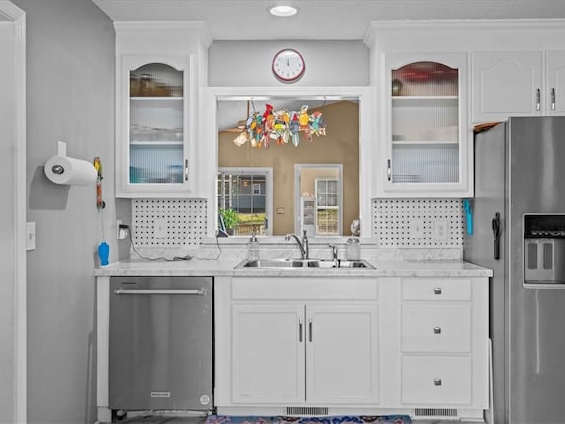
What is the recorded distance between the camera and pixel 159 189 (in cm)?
322

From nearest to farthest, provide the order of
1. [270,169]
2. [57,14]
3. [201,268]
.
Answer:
[57,14] → [201,268] → [270,169]

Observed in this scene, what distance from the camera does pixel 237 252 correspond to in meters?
3.49

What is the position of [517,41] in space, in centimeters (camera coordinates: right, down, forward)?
(140, -102, 308)

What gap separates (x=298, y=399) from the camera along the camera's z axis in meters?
2.86

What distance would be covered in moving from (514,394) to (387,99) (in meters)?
1.76

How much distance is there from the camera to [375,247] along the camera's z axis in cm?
344

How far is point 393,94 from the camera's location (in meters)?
3.16

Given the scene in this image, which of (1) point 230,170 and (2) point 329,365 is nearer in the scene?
(2) point 329,365

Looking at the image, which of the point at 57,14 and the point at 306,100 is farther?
the point at 306,100

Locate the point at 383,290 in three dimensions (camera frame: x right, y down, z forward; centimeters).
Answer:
(55, 43, 284)

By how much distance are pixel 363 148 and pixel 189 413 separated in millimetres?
1950

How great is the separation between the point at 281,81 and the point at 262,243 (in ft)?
3.55

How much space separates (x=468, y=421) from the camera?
2.87 m

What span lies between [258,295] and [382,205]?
3.62ft

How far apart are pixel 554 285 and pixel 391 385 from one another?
994 millimetres

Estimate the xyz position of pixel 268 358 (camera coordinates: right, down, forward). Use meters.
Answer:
(-0.08, 0.80, 2.86)

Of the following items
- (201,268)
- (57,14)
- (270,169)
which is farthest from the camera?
(270,169)

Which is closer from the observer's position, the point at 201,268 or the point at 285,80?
the point at 201,268

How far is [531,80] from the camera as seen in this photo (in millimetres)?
3050

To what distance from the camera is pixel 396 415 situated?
9.59ft

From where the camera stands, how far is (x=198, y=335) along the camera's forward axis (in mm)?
2841

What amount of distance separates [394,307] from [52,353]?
172 cm
